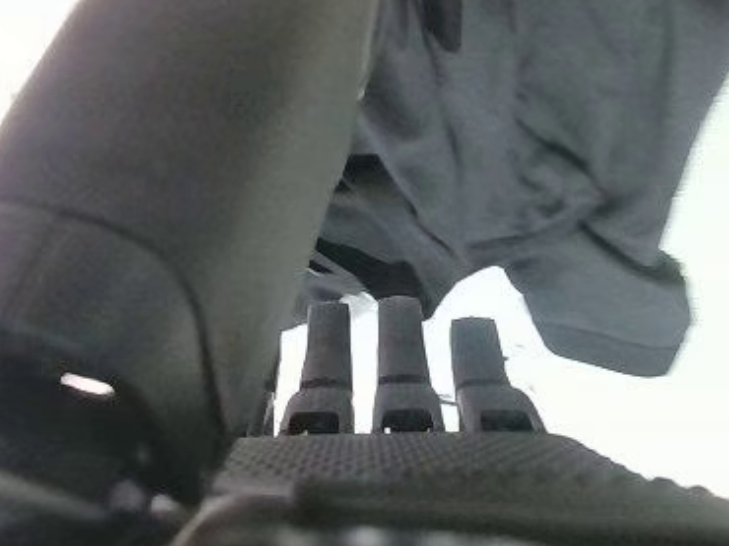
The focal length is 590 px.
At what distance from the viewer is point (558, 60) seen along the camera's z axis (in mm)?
282

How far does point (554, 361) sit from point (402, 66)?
242 mm

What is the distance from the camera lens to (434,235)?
329mm

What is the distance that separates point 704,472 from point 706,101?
0.835 feet

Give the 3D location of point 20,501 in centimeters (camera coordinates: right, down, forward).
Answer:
(-2.8, 1.8, 4.6)

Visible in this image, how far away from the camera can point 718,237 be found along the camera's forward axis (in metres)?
0.315

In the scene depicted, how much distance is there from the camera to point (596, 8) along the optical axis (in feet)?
0.872

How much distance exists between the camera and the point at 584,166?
306mm

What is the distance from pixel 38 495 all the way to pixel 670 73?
0.927 feet

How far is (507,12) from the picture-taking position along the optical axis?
27.6 cm

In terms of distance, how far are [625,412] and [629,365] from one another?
92mm

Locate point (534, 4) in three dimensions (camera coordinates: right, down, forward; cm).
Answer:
(7.5, -11.9, 27.5)

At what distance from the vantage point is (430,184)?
0.312m

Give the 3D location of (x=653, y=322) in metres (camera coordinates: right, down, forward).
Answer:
(0.146, 0.025, 0.321)

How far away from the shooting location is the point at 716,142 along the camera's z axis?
0.967 feet

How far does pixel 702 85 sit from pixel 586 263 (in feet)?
0.324

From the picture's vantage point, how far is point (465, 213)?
0.325 m
